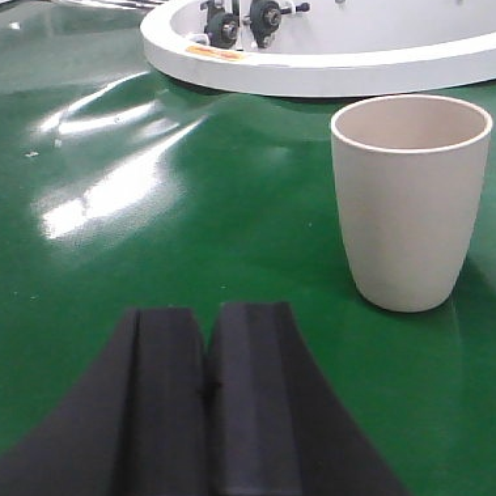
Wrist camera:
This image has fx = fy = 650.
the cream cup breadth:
7.0cm
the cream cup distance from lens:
30.9cm
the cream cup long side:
11.7cm
